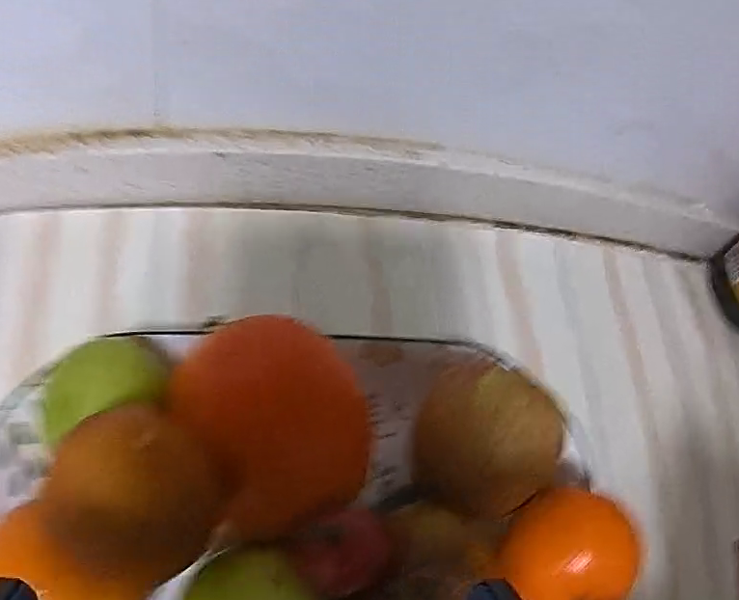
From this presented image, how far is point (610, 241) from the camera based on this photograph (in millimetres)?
398

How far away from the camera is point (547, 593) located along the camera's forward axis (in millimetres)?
199

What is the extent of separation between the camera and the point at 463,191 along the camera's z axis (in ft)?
1.116

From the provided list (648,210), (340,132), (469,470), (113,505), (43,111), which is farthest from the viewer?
(648,210)

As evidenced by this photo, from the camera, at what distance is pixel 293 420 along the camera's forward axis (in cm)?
19.0

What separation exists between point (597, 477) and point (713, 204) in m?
0.227

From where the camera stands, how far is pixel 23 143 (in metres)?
0.261

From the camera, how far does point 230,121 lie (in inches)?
11.26

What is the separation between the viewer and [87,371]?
0.640ft

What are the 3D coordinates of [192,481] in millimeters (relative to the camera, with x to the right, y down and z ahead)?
(-50, 52, 158)

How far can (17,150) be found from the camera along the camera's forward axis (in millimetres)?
259

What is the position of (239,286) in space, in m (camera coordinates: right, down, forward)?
(-0.065, -0.007, 0.297)

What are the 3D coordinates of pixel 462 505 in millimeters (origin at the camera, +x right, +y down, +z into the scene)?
(39, 80, 224)

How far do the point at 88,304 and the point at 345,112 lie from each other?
0.530 feet

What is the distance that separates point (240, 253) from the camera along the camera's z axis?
0.307 meters

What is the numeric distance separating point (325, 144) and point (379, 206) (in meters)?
0.054

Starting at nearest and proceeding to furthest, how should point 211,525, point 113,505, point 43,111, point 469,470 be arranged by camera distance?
point 113,505, point 211,525, point 469,470, point 43,111

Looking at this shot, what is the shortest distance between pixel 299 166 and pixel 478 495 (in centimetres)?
18.6

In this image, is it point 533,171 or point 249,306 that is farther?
point 533,171

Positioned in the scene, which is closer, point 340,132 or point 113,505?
point 113,505

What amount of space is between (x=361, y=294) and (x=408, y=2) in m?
0.151

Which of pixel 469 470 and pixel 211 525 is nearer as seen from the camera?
pixel 211 525

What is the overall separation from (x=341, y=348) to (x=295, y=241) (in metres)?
0.080
